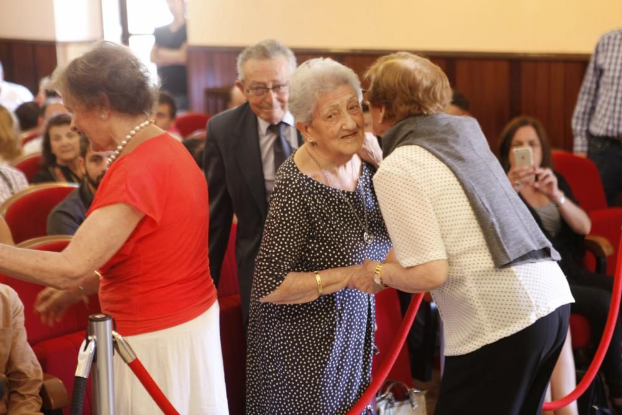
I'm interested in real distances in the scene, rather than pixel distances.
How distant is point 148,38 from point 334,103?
34.9 ft

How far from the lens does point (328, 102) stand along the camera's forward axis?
2.35 metres

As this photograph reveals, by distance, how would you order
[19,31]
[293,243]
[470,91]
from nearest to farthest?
[293,243], [470,91], [19,31]

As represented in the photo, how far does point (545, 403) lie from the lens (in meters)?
3.15

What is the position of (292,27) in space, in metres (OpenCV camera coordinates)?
(-0.19, -1.83, 8.30)

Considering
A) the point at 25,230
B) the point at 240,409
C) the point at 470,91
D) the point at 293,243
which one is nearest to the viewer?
the point at 293,243

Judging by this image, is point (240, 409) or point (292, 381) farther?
point (240, 409)

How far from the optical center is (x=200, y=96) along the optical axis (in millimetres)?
10188

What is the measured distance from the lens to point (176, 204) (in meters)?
2.08

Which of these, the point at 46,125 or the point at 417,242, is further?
the point at 46,125

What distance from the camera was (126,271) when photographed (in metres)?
2.08

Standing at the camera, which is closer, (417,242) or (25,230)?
(417,242)

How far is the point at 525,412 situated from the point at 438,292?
19.4 inches

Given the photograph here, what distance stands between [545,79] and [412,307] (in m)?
4.14

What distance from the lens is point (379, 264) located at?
225 centimetres

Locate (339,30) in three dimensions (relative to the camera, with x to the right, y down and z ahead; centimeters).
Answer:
(27, -168, 776)

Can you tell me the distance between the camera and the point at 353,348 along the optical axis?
8.04 ft

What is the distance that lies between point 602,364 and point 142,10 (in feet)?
33.8

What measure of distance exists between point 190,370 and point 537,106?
198 inches

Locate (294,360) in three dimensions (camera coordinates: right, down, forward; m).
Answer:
(-0.05, 0.45, 2.40)

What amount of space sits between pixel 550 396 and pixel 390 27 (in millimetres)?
4550

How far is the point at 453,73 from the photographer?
6.88 metres

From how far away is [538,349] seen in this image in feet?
7.42
